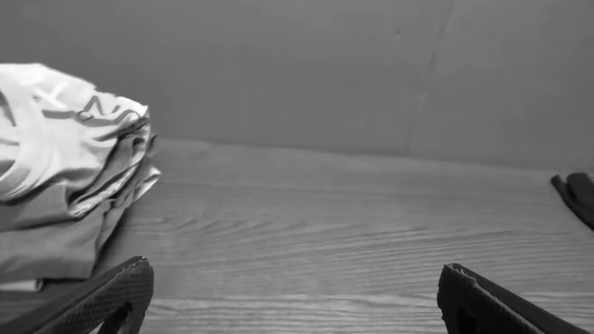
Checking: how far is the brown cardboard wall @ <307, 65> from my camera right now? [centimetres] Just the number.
57.2
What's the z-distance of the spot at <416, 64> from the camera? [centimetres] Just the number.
60.8
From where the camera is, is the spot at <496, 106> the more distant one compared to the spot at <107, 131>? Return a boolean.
true
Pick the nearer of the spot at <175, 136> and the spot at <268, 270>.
spot at <268, 270>
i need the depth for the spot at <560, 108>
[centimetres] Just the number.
71.6
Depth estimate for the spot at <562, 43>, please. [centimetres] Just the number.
63.8
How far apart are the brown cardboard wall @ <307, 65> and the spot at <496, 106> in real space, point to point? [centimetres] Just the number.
45.8
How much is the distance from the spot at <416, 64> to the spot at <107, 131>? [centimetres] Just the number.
55.5
